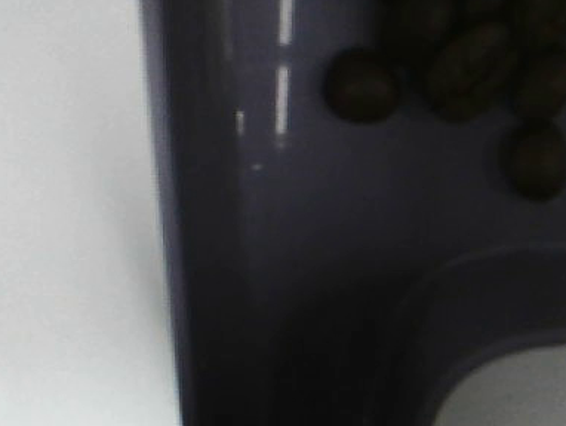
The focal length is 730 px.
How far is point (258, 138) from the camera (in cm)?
10.8
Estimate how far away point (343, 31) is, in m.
0.103
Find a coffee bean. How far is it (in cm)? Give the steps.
Location: (362, 86)
Edge pixels: (362, 49), (362, 122)
Size in pixels = 122 − 49 = 73 px
Physical size ≈ 1.0 cm
Distance from the camera = focal length × physical size / size in pixels = 730 × 1.0 / 73 = 10.0 cm
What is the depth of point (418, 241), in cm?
11.2
